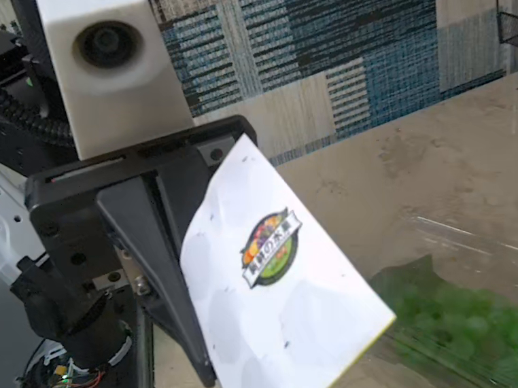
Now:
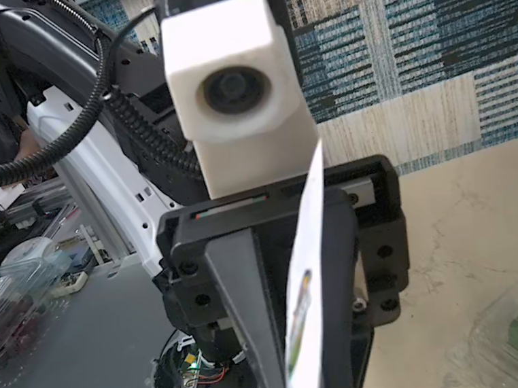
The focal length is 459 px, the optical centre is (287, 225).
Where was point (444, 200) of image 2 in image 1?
[307, 189]
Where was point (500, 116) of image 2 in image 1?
[350, 112]
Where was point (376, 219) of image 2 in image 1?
moved
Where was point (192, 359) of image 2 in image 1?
[62, 371]
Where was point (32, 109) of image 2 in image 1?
out of view
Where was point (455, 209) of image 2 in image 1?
[316, 196]
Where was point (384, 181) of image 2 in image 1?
moved
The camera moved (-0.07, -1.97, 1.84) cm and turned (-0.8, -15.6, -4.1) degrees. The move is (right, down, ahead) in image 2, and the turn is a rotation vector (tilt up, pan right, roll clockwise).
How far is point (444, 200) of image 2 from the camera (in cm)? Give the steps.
In image 1: (307, 189)
Lens distortion: small
Without the rotation = (307, 189) rotated by (0.8, 15.6, 4.1) degrees = (440, 187)
Parallax in y = 187 − 200 = -13 px
Pixels from centre = 187 − 225 = -38 px
Depth = (focal length × move down − pixels from centre × move ahead) ÷ parallax = (459 × (-1.97) − (-38) × 1.84) ÷ (-13) = (-904.23 − (-69.92)) ÷ (-13) = -834.31 ÷ (-13) = 64.2 cm
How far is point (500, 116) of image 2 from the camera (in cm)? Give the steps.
In image 1: (350, 112)
Lens distortion: small, but non-square pixels can throw off triangulation
Depth by eye ≈ 74.5 cm
